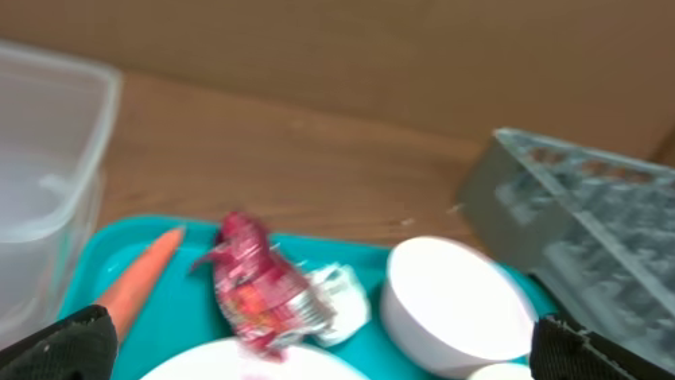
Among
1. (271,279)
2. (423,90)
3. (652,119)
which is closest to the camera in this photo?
(271,279)

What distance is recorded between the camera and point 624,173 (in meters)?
0.637

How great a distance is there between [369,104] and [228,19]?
0.247 metres

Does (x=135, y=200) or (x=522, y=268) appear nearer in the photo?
(x=135, y=200)

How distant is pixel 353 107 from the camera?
67.8cm

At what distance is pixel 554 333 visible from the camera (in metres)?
0.090

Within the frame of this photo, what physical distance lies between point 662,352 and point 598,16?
0.567m

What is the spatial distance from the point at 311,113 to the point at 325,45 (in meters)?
0.101

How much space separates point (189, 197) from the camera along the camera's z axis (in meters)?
0.403

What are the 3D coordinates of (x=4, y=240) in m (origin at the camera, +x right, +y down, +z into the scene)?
(-0.142, 0.022, 0.181)

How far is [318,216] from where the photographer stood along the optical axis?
0.452 m

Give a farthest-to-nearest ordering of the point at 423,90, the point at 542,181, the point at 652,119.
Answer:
the point at 652,119 → the point at 423,90 → the point at 542,181

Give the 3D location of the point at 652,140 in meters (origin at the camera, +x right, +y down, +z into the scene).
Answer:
(0.652, -0.102, 0.915)

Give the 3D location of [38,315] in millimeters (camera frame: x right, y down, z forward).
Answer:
(-169, 71, 242)

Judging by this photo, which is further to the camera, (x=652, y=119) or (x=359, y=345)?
(x=652, y=119)

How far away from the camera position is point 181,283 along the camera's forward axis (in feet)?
1.053

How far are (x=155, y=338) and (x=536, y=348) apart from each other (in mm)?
251

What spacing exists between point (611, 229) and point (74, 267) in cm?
68.3

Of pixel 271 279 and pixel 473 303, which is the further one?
pixel 473 303

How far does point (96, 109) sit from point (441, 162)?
1.602 ft

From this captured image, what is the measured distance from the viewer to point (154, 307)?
0.296 meters

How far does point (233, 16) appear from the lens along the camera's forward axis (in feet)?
1.808

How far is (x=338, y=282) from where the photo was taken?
33.0cm
